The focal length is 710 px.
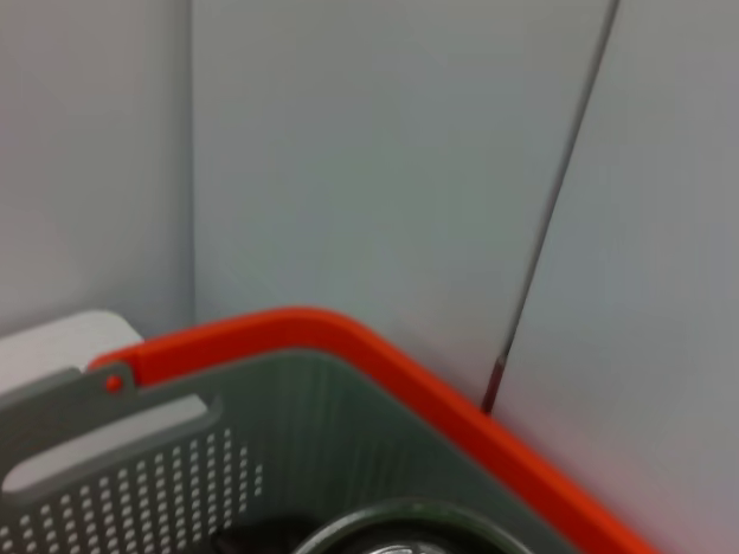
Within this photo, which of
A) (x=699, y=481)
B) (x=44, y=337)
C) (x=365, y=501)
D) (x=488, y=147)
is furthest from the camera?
(x=44, y=337)

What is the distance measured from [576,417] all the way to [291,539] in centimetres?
19.8

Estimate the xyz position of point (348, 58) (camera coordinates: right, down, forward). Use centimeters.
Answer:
(-1.2, -12.5, 41.2)

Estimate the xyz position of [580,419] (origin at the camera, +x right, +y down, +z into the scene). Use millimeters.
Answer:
(96, 65, 326)

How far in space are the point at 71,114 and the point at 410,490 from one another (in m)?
0.410

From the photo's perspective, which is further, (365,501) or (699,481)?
(365,501)

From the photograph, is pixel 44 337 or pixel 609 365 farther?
pixel 44 337

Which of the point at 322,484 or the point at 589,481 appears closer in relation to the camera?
the point at 589,481

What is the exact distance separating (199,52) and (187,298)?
269 millimetres

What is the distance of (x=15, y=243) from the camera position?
2.021 ft

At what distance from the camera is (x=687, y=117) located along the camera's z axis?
25.4 centimetres

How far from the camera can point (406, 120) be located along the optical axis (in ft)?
1.253

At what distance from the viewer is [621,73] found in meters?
0.273

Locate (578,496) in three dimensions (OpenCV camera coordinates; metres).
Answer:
(0.091, 0.096, 0.314)

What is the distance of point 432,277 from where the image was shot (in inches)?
15.50

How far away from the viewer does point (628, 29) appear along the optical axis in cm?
26.8

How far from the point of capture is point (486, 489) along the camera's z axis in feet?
1.158

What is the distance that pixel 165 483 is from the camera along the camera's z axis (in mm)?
407

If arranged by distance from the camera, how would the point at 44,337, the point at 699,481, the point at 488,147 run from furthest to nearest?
the point at 44,337, the point at 488,147, the point at 699,481

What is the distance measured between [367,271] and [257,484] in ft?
0.495

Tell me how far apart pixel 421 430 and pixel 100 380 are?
162mm

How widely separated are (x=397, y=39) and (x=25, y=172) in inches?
14.45

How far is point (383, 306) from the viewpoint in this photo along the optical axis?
0.440 meters
